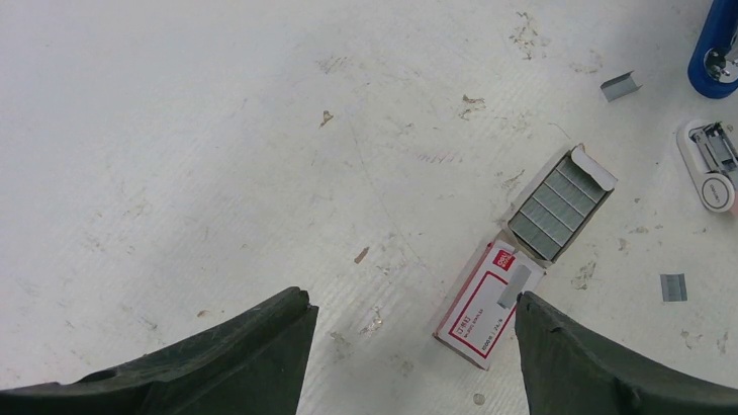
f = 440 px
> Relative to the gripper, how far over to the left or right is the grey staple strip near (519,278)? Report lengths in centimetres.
For the grey staple strip near (519,278): 5.8 cm right.
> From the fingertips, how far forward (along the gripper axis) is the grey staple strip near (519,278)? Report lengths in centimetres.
Around 6.5 cm to go.
